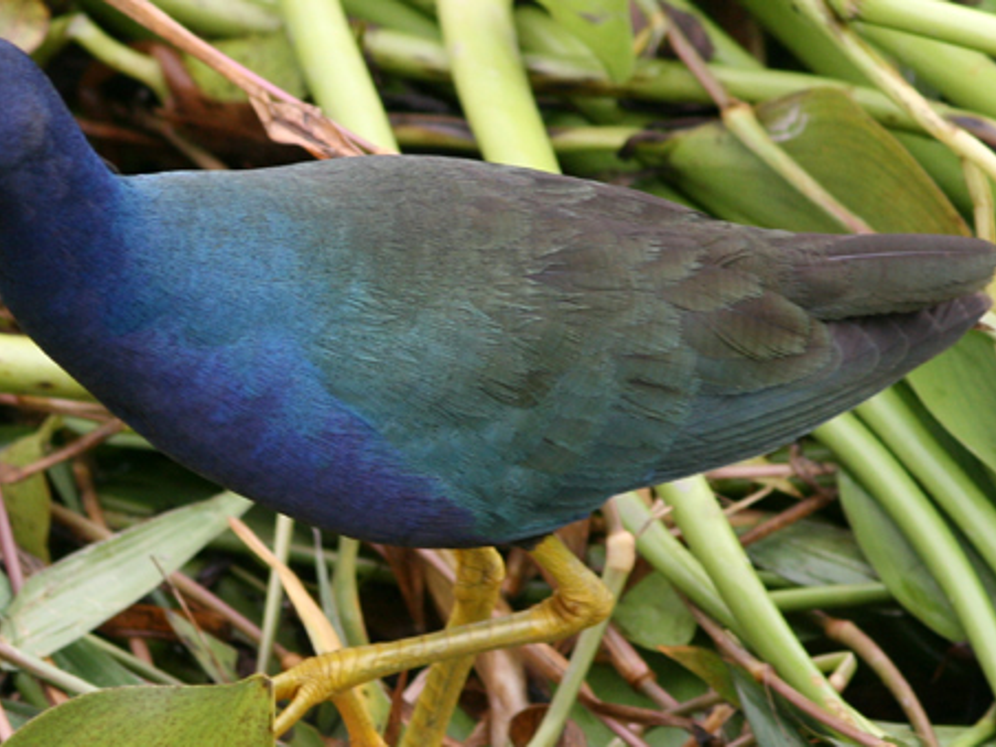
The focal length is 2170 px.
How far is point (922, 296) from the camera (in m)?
0.516
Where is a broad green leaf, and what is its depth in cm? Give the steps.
Position in the image: (823, 155)
Endpoints: (637, 150), (946, 199)
Size in pixels = sqrt((946 - 637)**2 + (199 - 150)**2) = 313 px
Real size ~ 8.5 cm
Depth = focal length * real size / size in pixels = 2170 * 8.5 / 313 = 58.9 cm
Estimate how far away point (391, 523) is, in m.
0.492
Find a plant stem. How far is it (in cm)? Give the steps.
Position in the image: (750, 596)
Endpoints: (670, 483), (878, 734)
Size in pixels = sqrt((878 - 670)**2 + (734 - 483)**2) = 326 px
Real size ~ 8.1 cm
Depth = focal length * real size / size in pixels = 2170 * 8.1 / 326 = 53.9 cm
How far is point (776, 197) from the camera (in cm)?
60.2
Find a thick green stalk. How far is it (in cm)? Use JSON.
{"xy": [648, 78], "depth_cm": 63.1}
